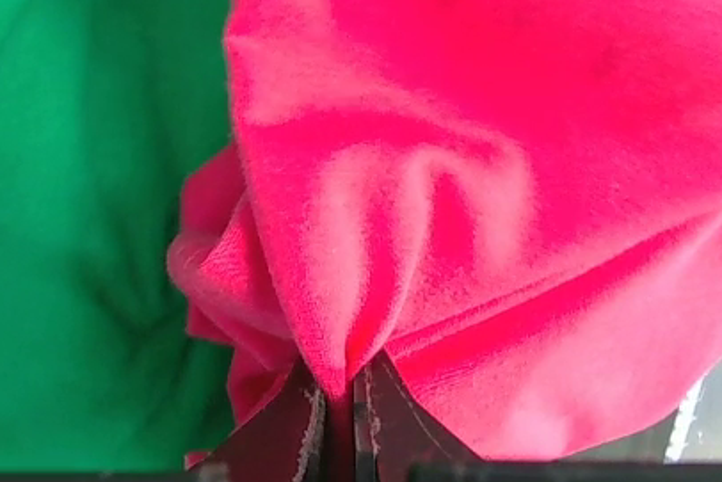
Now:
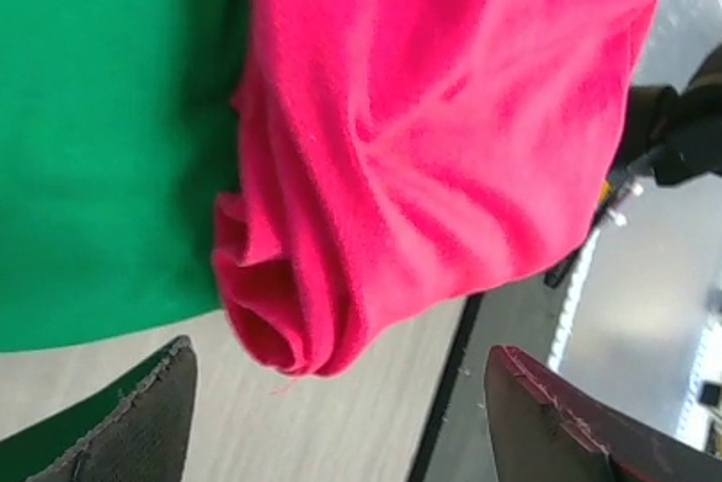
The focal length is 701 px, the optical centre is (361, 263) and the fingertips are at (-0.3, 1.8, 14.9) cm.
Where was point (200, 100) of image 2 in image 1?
[143, 331]
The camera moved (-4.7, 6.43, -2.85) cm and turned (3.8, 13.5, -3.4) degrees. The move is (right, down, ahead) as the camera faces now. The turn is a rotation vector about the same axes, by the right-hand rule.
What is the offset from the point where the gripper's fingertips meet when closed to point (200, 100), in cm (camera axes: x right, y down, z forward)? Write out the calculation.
Match in image 1: (143, 331)
Lens distortion: small
Corrected for the turn = (143, 331) rotated by (-3.8, -13.5, 3.4) degrees = (-65, 369)
Shift in y = 369 - 100 = 269 px
Pixels from centre = 369 - 263 = 106 px
Depth = (focal length · move down - pixels from centre · move ahead) / shift = (701 · 6.43 - 106 · (-2.85)) / 269 = (4507.43 - (-302.1)) / 269 = 4809.53 / 269 = 17.9 cm
Right of the camera = (x - centre x) · depth / focal length = (200 - 361) · 17.9 / 701 = -4.1 cm
Down from the camera = (y - centre y) · depth / focal length = (100 - 263) · 17.9 / 701 = -4.2 cm
From the fingertips = (right, down, depth) - fingertips = (-4.1, -4.2, 17.9) - (-0.3, 1.8, 14.9) = (-3.8, -6.0, 3.0) cm
Between the fingers? no
